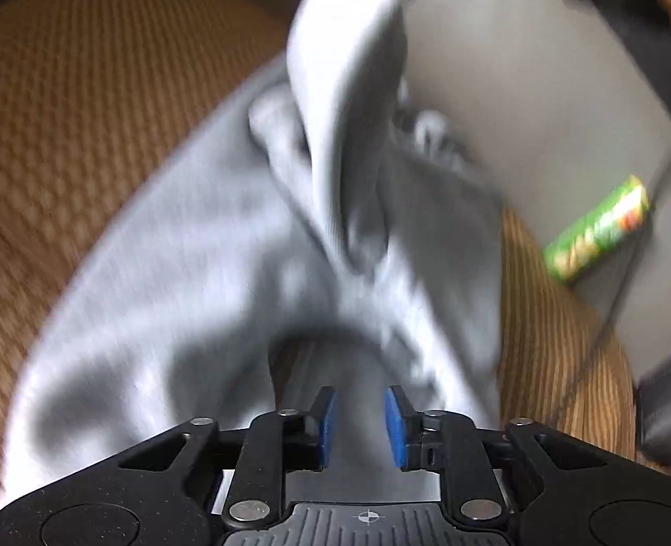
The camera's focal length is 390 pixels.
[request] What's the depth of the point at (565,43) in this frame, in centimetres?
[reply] roughly 42.8 centimetres
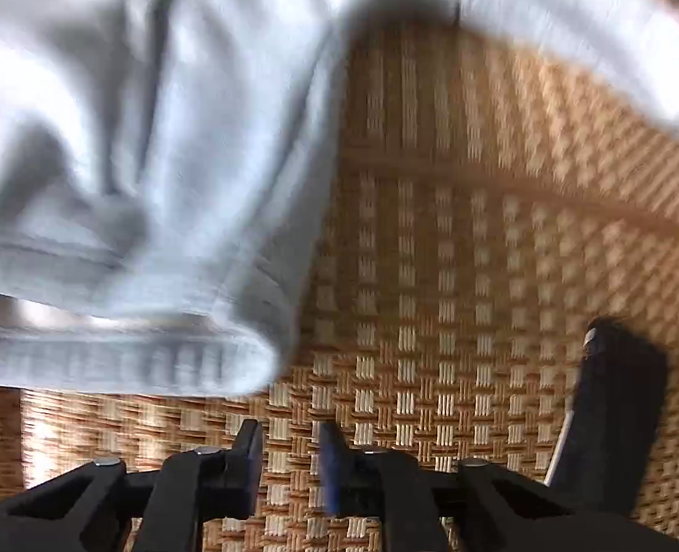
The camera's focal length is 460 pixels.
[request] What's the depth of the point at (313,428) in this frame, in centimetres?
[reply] roughly 18.7 centimetres
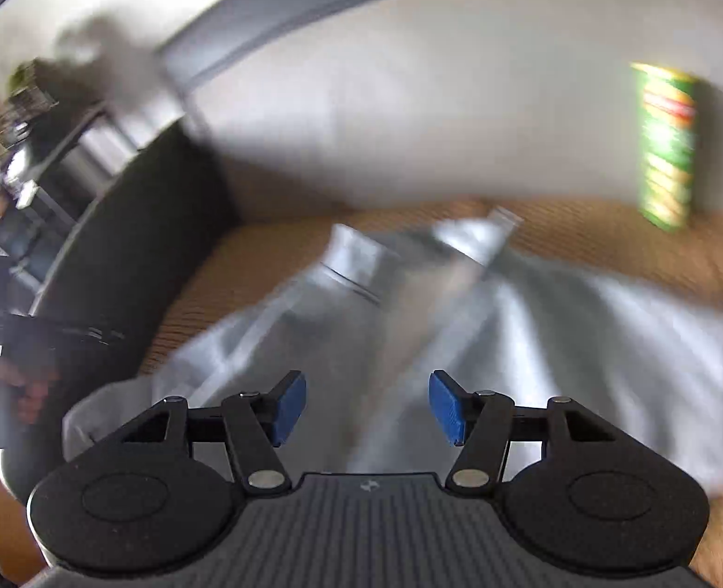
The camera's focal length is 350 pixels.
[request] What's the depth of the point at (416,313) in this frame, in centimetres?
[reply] roughly 32.3 centimetres
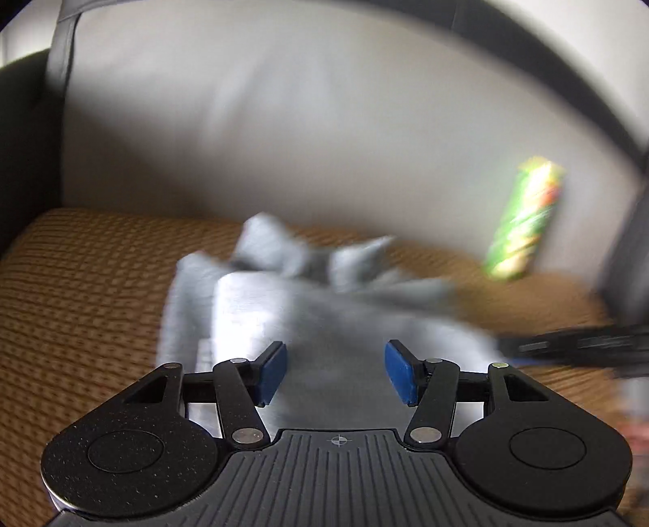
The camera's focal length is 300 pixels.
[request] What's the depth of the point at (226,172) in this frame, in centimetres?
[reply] roughly 38.8 centimetres
